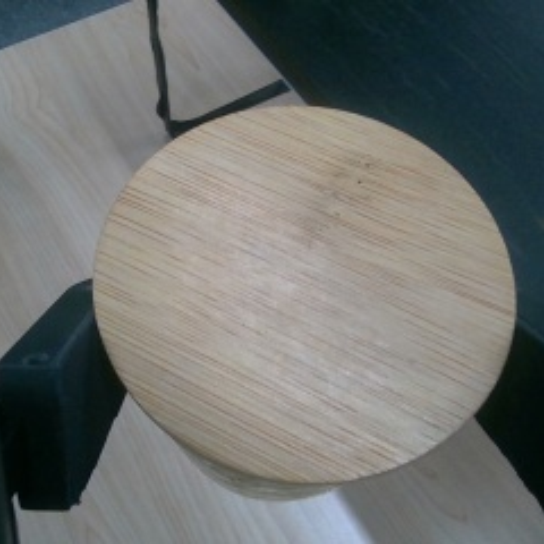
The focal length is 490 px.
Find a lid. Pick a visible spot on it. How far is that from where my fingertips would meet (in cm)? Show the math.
Where the fingertips would meet: at (287, 301), depth: about 11.2 cm
Lid: at (302, 295), depth: about 7.7 cm
Ahead = object depth - fingertip depth = 7.7 - 11.2 = -3.5 cm
Right of the fingertips: about 0.0 cm
Down from the fingertips: about -0.3 cm
Distance = sqrt(ahead^2 + right^2 + down^2) = sqrt((-3.5)^2 + 0.0^2 + (-0.3)^2) = 3.5 cm
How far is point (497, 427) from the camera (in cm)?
8.8
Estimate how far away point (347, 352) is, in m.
0.07
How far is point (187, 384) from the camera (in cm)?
7.1
